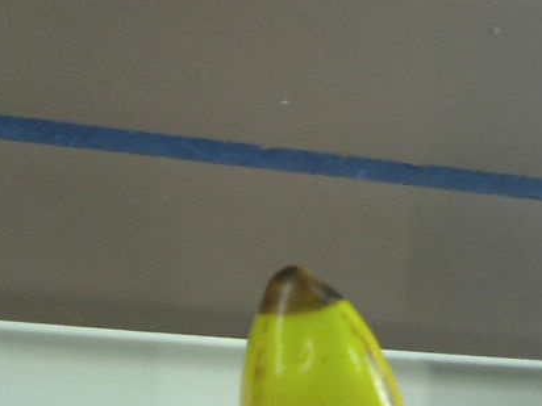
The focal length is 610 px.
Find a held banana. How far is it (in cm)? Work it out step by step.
Location: (326, 402)
Edge pixels: (244, 372), (392, 372)
Size in the image = 392 − 244 = 148 px
Physical size ≈ 3.5 cm
Distance = focal length × physical size ÷ size in the image = 610 × 3.5 ÷ 148 = 14.4 cm
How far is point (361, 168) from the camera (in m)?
0.258
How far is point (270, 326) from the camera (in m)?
0.142
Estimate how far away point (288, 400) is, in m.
0.136
